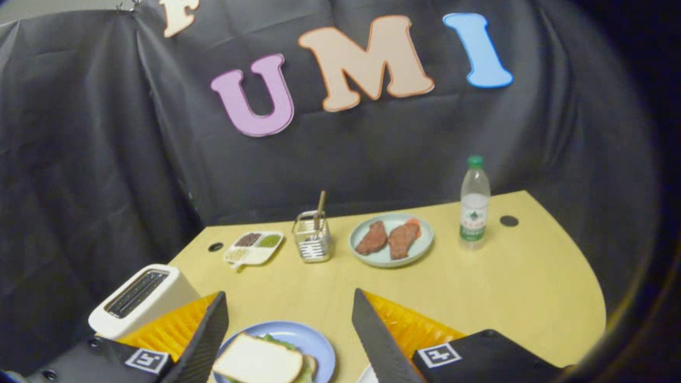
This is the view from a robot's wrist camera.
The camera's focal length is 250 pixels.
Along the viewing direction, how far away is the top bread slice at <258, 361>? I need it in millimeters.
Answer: 294
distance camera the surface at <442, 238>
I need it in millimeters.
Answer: 585
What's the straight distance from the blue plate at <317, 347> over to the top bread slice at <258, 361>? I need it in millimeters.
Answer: 100
